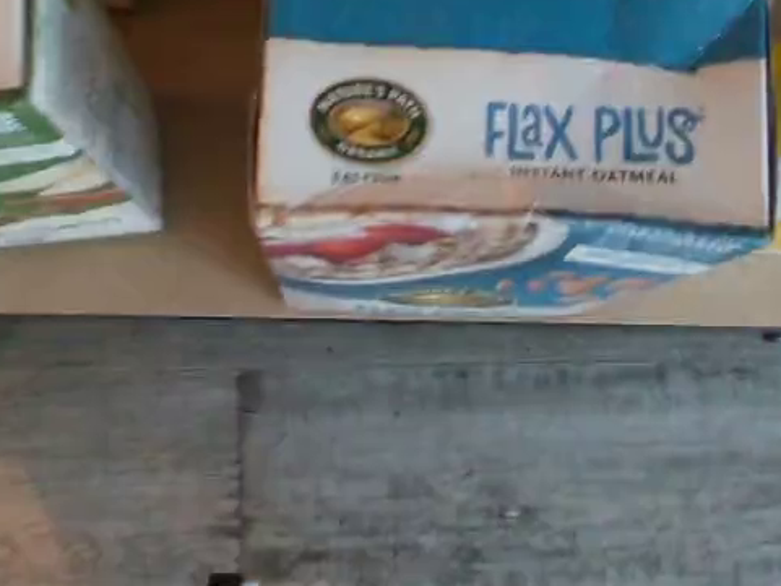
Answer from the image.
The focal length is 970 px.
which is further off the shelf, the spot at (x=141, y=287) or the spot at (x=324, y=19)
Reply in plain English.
Of the spot at (x=141, y=287) and the spot at (x=324, y=19), the spot at (x=324, y=19) is higher.

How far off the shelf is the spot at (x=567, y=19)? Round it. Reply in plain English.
Measured up from the shelf, the spot at (x=567, y=19) is at 20 cm.

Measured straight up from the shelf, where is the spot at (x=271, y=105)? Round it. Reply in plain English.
Relative to the shelf, the height of the spot at (x=271, y=105) is 20 cm.

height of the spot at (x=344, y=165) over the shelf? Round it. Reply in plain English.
Measured up from the shelf, the spot at (x=344, y=165) is at 20 cm.

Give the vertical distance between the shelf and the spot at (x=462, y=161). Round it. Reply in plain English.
Measured up from the shelf, the spot at (x=462, y=161) is at 20 cm.

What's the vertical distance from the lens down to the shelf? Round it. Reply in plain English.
The camera is 43 cm above the shelf.

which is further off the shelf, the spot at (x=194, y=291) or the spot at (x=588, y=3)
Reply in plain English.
The one that's higher is the spot at (x=588, y=3).

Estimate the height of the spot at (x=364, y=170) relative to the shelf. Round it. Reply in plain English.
Measured up from the shelf, the spot at (x=364, y=170) is at 20 cm.

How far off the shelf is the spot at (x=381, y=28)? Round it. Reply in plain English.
Relative to the shelf, the height of the spot at (x=381, y=28) is 20 cm.

